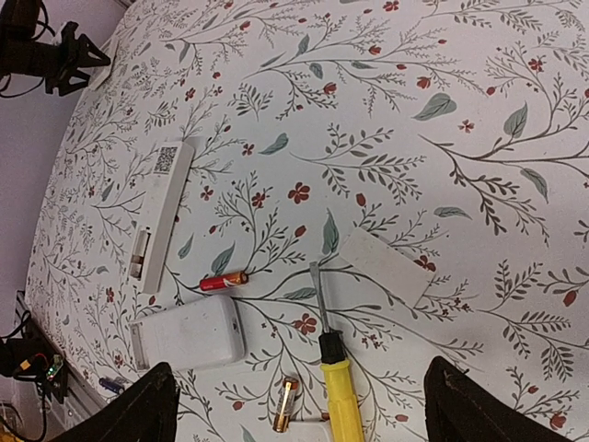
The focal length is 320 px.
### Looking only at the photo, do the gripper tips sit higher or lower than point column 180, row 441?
higher

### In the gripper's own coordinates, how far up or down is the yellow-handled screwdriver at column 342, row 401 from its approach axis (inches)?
3 down

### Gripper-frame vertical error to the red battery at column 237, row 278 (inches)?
2 down

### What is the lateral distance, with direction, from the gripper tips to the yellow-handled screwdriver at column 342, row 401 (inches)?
1 to the right

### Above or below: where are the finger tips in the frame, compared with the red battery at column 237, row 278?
below

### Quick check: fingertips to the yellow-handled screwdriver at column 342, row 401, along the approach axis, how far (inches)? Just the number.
2

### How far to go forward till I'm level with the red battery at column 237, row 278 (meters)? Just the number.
0.13

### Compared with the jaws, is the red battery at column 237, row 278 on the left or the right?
left

